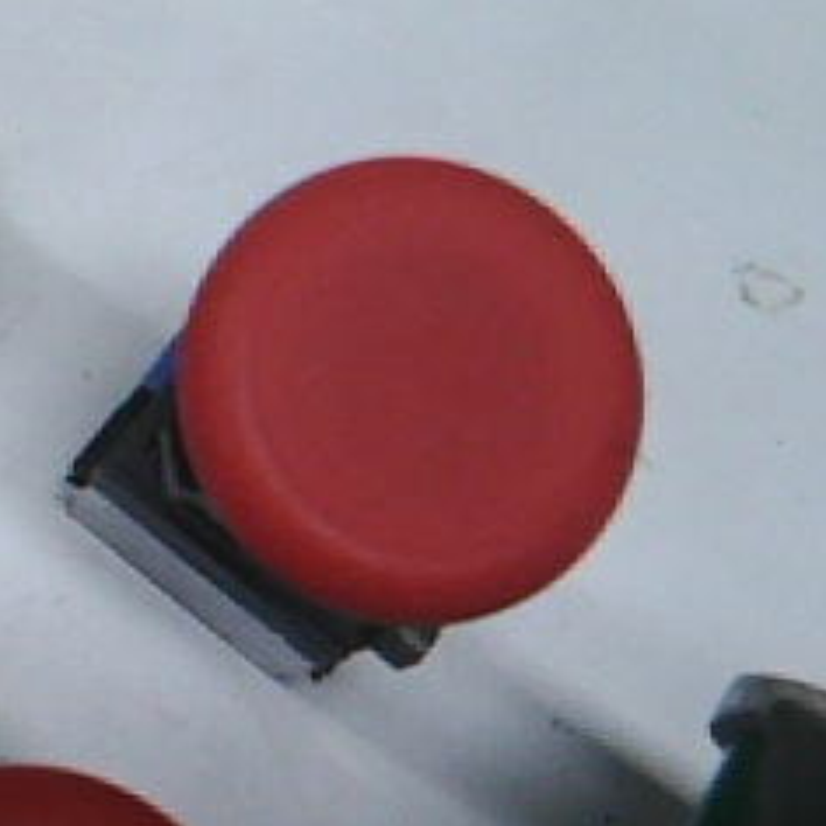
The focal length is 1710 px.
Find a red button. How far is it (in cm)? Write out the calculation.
Position in the image: (407, 365)
Edge pixels: (205, 288), (618, 494)
Size in the image = √((618 − 205)² + (494 − 288)²) = 462 px
Physical size ≈ 3.7 cm
Distance = focal length × physical size / size in the image = 1710 × 3.7 / 462 = 13.7 cm
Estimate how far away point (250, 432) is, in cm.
13.4
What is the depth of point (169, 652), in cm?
20.5
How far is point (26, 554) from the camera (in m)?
0.204
